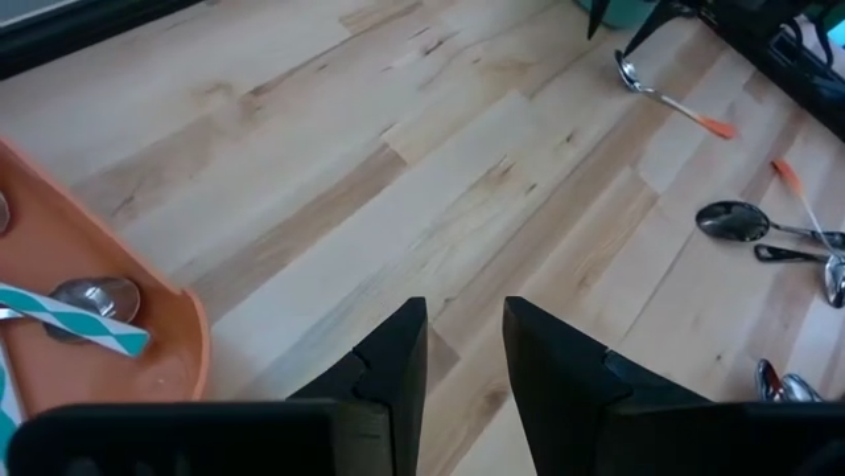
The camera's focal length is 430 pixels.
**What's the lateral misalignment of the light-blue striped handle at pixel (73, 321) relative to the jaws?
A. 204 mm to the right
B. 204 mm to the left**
B.

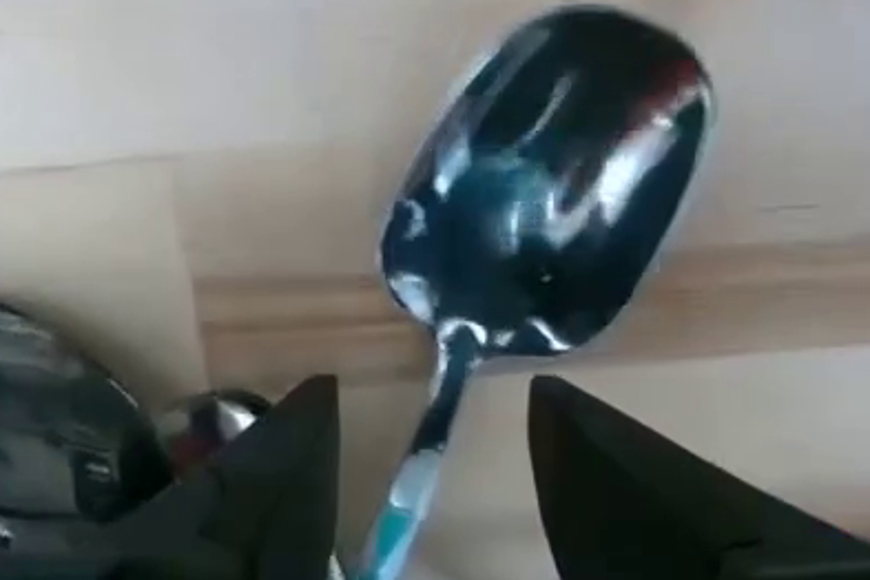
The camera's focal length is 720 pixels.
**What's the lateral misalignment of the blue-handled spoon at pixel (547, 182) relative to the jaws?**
14 mm to the right

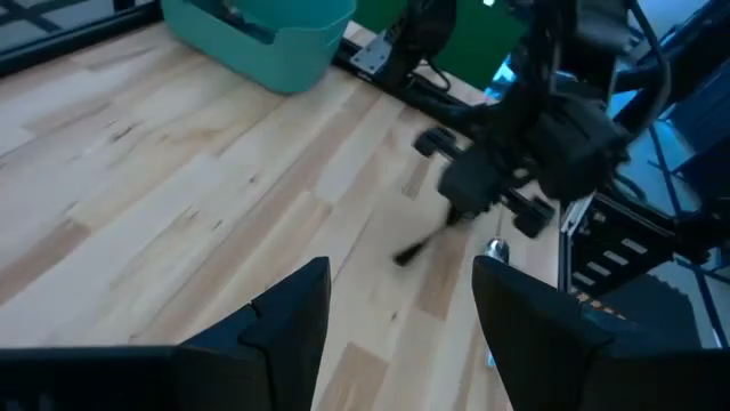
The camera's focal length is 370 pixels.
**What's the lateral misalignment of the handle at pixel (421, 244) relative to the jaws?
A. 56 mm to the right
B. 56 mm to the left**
A.

